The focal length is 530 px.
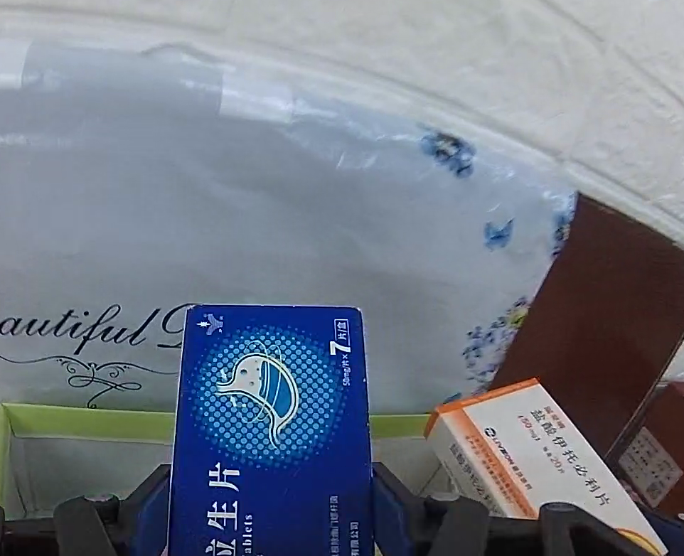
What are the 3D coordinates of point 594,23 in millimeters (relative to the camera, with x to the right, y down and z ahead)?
(146, -147, 250)

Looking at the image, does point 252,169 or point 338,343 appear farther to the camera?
point 252,169

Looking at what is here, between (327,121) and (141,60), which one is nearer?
(141,60)

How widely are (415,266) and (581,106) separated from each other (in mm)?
143

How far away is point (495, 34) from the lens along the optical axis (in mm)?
239

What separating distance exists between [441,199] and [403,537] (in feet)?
0.58

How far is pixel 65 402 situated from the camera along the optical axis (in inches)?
9.33

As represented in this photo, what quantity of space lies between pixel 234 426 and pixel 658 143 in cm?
33.3

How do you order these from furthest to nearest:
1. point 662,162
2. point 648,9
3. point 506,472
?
point 662,162, point 648,9, point 506,472

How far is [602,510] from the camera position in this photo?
7.37 inches

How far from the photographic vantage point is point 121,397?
0.24 meters

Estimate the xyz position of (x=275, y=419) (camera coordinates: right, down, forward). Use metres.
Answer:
(-0.017, 0.036, 0.129)

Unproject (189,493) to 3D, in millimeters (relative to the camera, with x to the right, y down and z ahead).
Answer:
(-36, 51, 115)

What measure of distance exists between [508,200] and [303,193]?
109 millimetres

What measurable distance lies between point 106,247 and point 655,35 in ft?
1.10

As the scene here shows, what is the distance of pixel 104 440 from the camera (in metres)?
0.23

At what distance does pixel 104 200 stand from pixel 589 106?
0.26m

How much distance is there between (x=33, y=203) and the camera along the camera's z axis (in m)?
0.18

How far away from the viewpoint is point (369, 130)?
22.3 cm

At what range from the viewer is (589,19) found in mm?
248

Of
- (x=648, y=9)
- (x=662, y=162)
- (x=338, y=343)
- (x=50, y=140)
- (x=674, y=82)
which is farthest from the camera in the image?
(x=662, y=162)

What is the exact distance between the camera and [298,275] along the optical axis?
24.4cm
